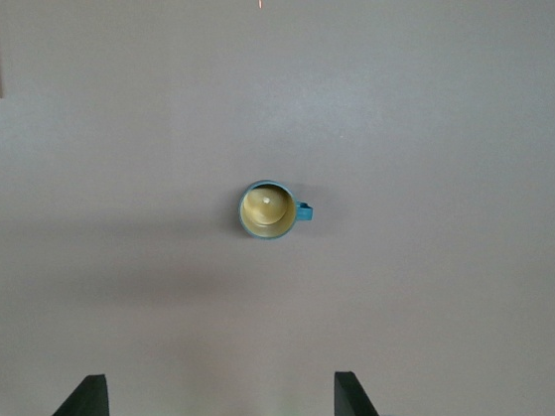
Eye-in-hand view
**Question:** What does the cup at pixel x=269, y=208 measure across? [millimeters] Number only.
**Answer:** 99

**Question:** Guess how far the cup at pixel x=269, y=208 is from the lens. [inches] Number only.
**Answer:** 24.8

